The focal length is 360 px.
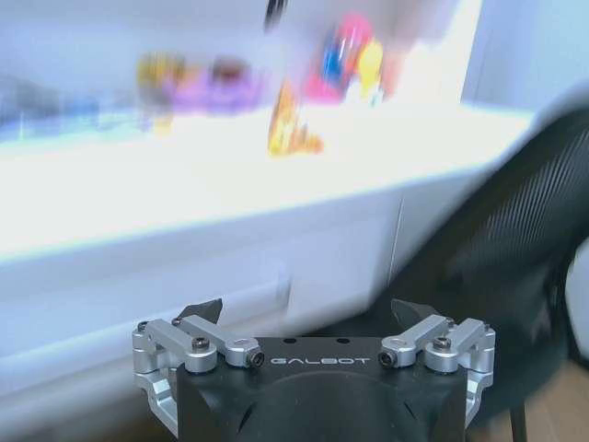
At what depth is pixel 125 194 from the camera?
0.300 metres

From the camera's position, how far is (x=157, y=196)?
0.983ft

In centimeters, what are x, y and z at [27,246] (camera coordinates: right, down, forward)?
(-16.7, 1.4, 22.6)

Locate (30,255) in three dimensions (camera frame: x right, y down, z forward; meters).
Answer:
(-0.166, 0.020, 0.229)

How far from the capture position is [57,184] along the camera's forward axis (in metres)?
0.309

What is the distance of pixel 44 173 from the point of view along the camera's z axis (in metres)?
0.332

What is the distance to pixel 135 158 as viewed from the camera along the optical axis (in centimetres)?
38.2

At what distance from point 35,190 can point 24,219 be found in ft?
0.185

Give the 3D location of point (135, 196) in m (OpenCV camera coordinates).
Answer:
(-0.128, -0.023, 0.298)

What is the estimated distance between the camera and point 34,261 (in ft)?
0.760

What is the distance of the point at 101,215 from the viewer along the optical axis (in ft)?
0.868

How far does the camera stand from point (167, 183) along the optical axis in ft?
1.068

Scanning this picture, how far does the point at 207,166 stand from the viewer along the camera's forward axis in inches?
14.67
